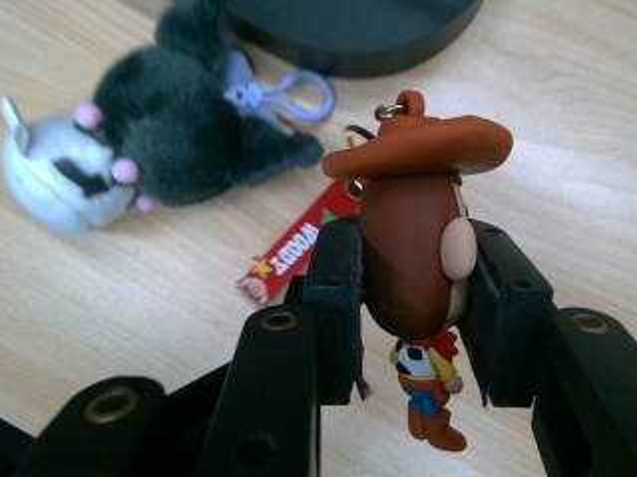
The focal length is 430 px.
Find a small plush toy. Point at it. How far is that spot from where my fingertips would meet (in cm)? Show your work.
Where the fingertips would meet: pixel (407, 263), depth ≈ 11.2 cm
Small plush toy: pixel (170, 140), depth ≈ 17.9 cm
Ahead = object depth - fingertip depth = 17.9 - 11.2 = 6.7 cm
Right of the fingertips ≈ -9.3 cm
Down from the fingertips ≈ -4.7 cm
Total distance = sqrt(ahead^2 + right^2 + down^2) = sqrt(6.7^2 + (-9.3)^2 + (-4.7)^2) = 12.4 cm
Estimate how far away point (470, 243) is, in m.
0.09
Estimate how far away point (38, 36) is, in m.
0.23
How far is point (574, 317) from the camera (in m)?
0.07
